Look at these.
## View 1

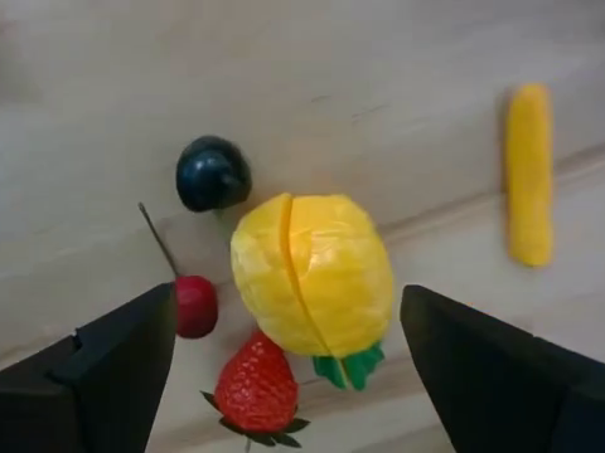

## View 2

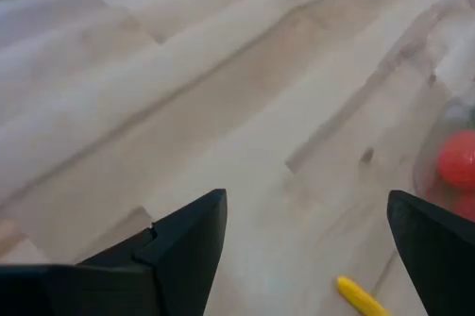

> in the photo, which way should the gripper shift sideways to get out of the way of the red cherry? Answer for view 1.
Right
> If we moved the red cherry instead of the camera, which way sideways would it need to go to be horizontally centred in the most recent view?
Left
